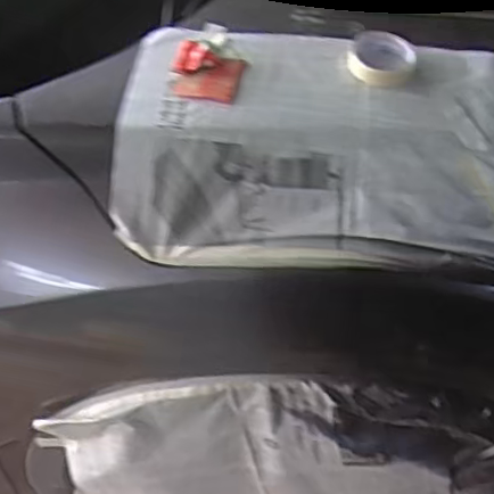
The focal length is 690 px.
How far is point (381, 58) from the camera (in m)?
0.881
